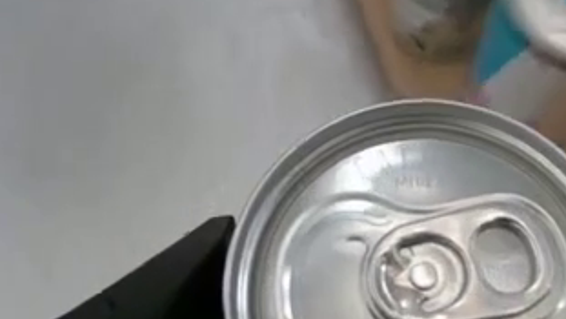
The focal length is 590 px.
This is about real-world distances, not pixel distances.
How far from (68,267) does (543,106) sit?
277 millimetres

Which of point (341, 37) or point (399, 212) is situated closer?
point (399, 212)

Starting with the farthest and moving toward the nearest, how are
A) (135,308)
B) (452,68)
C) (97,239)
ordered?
(97,239) → (452,68) → (135,308)

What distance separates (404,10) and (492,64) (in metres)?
0.099

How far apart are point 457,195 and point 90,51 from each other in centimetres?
35.7

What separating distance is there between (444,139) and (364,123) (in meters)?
0.013

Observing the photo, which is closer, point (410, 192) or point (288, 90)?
point (410, 192)

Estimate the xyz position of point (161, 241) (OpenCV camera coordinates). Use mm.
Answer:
(-69, 47, 353)

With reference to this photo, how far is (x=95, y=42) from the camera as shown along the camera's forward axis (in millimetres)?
405

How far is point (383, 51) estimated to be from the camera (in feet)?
1.060

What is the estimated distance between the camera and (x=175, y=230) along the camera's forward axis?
35.4cm

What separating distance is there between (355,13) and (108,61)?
163 mm

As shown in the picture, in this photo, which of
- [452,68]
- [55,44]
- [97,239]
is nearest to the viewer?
[452,68]

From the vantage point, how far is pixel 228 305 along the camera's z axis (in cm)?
8.4

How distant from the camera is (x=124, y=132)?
1.248 ft

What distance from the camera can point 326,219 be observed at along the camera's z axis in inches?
3.47

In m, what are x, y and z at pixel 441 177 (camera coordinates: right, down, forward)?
(0.024, 0.003, 0.089)

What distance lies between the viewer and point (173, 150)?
37.2 centimetres

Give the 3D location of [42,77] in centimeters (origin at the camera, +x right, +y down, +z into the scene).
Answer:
(-15.2, -5.3, 40.0)

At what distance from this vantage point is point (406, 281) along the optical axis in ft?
0.269

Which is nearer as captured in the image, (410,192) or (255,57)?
(410,192)

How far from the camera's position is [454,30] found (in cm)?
27.3
